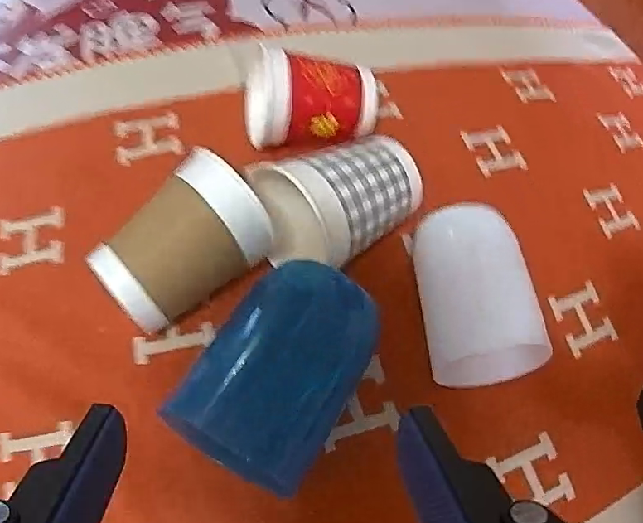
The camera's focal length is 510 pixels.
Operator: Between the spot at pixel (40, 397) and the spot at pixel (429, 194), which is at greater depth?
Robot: spot at pixel (429, 194)
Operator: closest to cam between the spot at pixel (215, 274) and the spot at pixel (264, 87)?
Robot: spot at pixel (215, 274)
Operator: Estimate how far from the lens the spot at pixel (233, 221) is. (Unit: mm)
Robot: 254
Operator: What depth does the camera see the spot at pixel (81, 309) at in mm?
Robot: 281
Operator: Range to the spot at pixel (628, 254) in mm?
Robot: 362
